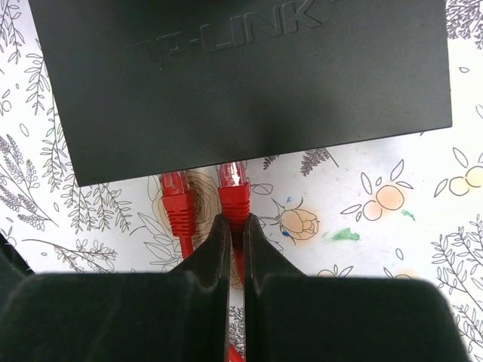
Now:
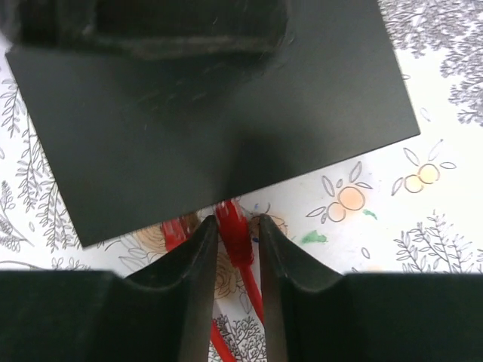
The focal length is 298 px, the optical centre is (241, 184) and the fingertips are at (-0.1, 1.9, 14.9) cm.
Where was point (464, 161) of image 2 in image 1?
out of view
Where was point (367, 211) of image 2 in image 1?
[406, 212]
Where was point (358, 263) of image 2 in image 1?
[390, 264]
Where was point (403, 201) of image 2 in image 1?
[445, 204]
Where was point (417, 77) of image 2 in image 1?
[476, 71]
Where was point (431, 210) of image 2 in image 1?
[475, 214]
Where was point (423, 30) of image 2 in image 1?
out of view
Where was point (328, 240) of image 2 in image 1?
[361, 238]
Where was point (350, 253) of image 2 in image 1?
[383, 253]
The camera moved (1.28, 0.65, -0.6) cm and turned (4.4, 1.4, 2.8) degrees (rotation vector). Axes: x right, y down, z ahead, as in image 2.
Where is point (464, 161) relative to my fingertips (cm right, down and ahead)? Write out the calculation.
Same point in image 1: out of view, so can't triangulate
Depth ≈ 13.5 cm
Right of the camera ≈ 10.3 cm
Down from the camera ≈ -1.0 cm
Offset = (right, down, depth) - fingertips = (10.3, -1.0, 13.5) - (-0.1, 1.9, 14.9) = (10.4, -2.9, -1.4) cm
Is that point where the fingertips would close? no
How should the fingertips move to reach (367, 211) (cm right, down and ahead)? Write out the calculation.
Same point in image 1: (406, 212)
Lens distortion: small
Corrected for the turn = (406, 212) rotated by (-4.4, -1.4, -2.8) degrees = (400, 227)
Disparity in x = 400 - 367 = 33 px
Pixels from centre = 400 - 241 = 159 px
Depth = (focal length × move right - pixels from centre × move ahead) / disparity = (298 × 1.28 - 159 × (-0.6)) / 33 = (381.44 - (-95.4)) / 33 = 476.84 / 33 = 14.4 cm
Right of the camera = (x - centre x) × depth / focal length = (367 - 241) × 14.4 / 298 = 6.1 cm
Down from the camera = (y - centre y) × depth / focal length = (211 - 184) × 14.4 / 298 = 1.3 cm
Offset = (right, down, depth) - fingertips = (6.1, 1.3, 14.4) - (-0.1, 1.9, 14.9) = (6.2, -0.6, -0.5) cm
Is that point where the fingertips would close? no
